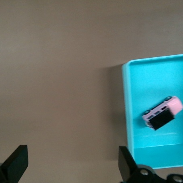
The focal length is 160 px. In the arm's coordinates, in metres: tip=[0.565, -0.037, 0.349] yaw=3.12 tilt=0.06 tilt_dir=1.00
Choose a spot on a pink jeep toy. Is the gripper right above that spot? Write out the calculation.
Pink jeep toy: at (163, 114)
Going straight down, the gripper lands at: (84, 93)
Error right in the image ≈ 0.243 m
Error up in the image ≈ -0.060 m
Image right, in the arm's axes = (cos(yaw), sin(yaw)) = (cos(3.12), sin(3.12)) = (-1.000, 0.022)
Image up, in the arm's axes = (-sin(yaw), cos(yaw)) = (-0.022, -1.000)
Move = error right × image right + error up × image up = 0.243 × (-1.000, 0.022) + (-0.060) × (-0.022, -1.000) = (-0.242, 0.065) m
Goal = tip + move = (0.565, -0.037) + (-0.242, 0.065) = (0.323, 0.028) m
Length of the move = √((-0.242)² + 0.065²) = 0.251 m
Lined up (within 0.02 m)? 0.251 ≥ 0.02, so no
